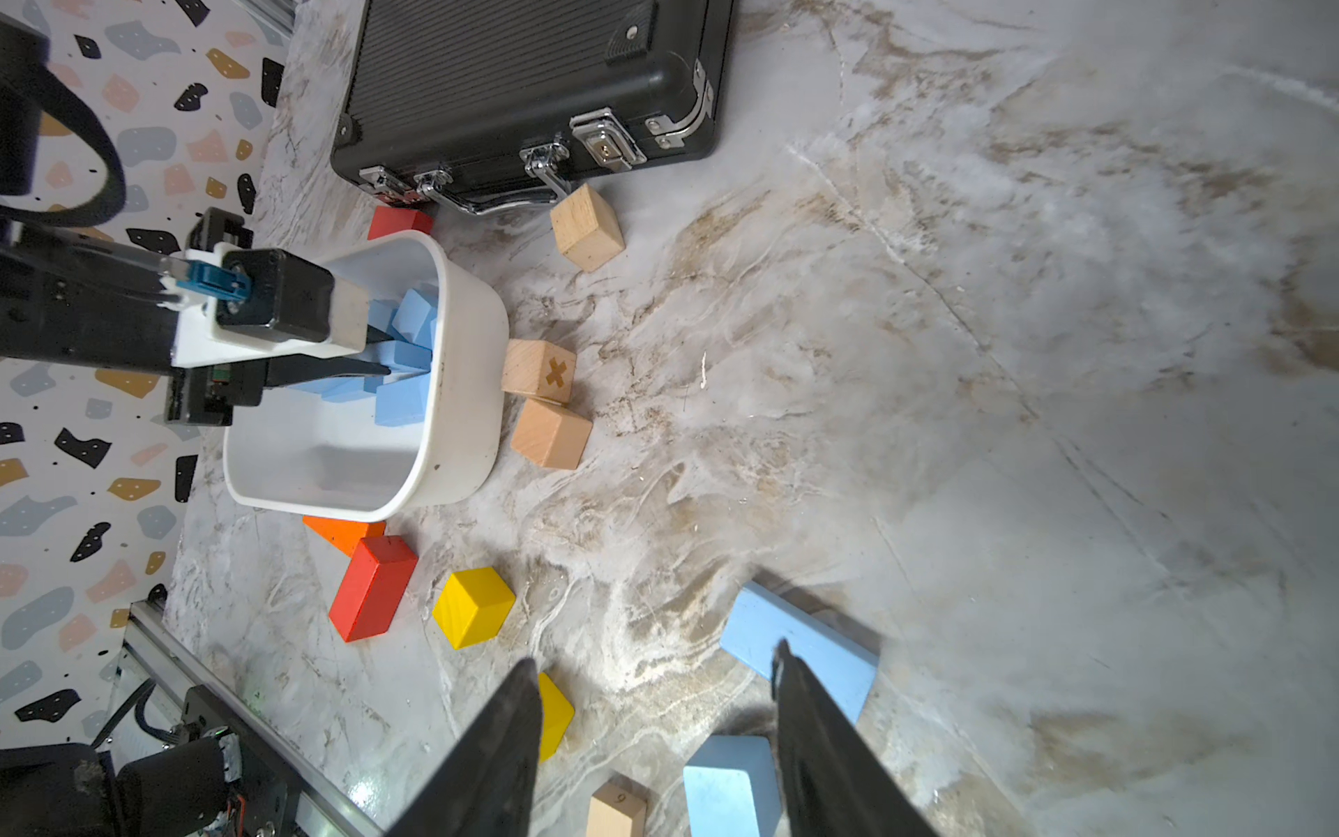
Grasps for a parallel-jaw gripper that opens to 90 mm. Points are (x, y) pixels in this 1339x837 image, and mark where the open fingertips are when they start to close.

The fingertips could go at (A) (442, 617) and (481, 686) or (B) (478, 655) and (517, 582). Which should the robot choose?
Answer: B

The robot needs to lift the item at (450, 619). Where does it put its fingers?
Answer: [[471, 546], [505, 663]]

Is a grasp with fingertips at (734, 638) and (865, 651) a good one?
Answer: No

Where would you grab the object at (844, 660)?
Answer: [[776, 704], [821, 589]]

